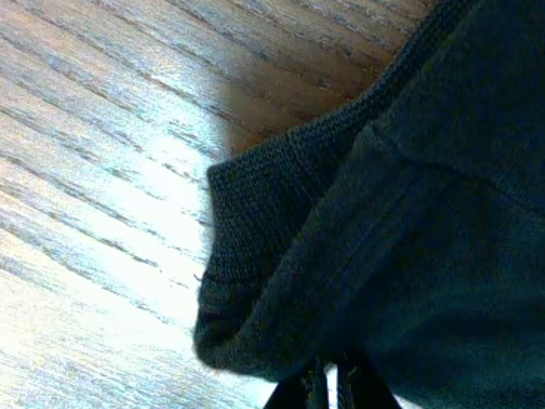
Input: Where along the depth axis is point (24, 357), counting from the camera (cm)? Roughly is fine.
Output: 11 centimeters
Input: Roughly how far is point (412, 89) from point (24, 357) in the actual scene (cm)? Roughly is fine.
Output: 10 centimeters
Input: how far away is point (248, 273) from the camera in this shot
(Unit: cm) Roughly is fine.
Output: 9 centimeters
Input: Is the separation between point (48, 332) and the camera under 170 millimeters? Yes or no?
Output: yes
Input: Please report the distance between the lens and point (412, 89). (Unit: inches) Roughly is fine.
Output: 3 inches
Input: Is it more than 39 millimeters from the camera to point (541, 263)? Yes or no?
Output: yes
